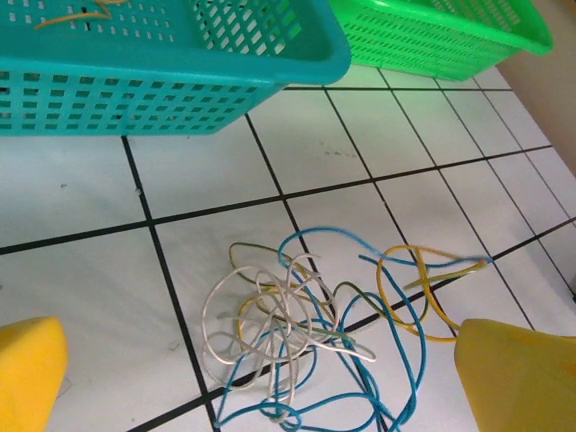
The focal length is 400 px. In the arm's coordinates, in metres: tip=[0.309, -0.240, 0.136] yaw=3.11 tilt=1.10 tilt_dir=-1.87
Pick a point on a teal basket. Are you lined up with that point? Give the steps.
Teal basket: pixel (223, 27)
Where the gripper would land if lowered vertically: (137, 393)
Offset right in the picture ≈ 0.013 m
Offset up in the picture ≈ 0.236 m
Picture right, in the arm's axes = (cos(yaw), sin(yaw)) = (cos(3.11), sin(3.11)) = (-1.000, 0.032)
Picture up, in the arm's axes = (-sin(yaw), cos(yaw)) = (-0.032, -1.000)
Move = offset right × picture right + offset up × picture up = 0.013 × (-1.000, 0.032) + 0.236 × (-0.032, -1.000) = (-0.021, -0.236) m
Goal = tip + move = (0.309, -0.240) + (-0.021, -0.236) = (0.288, -0.476) m
Distance to move = √((-0.021)² + (-0.236)²) = 0.237 m
Lined up (within 0.02 m)? 0.237 ≥ 0.02, so no
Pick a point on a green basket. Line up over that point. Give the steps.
Green basket: pixel (437, 14)
Where the gripper would land if lowered vertically: (137, 393)
Offset right in the picture ≈ 0.174 m
Offset up in the picture ≈ 0.279 m
Picture right, in the arm's axes = (cos(yaw), sin(yaw)) = (cos(3.11), sin(3.11)) = (-1.000, 0.032)
Picture up, in the arm's axes = (-sin(yaw), cos(yaw)) = (-0.032, -1.000)
Move = offset right × picture right + offset up × picture up = 0.174 × (-1.000, 0.032) + 0.279 × (-0.032, -1.000) = (-0.183, -0.273) m
Goal = tip + move = (0.309, -0.240) + (-0.183, -0.273) = (0.126, -0.513) m
Distance to move = √((-0.183)² + (-0.273)²) = 0.329 m
Already lined up (within 0.02 m)? 0.329 ≥ 0.02, so no
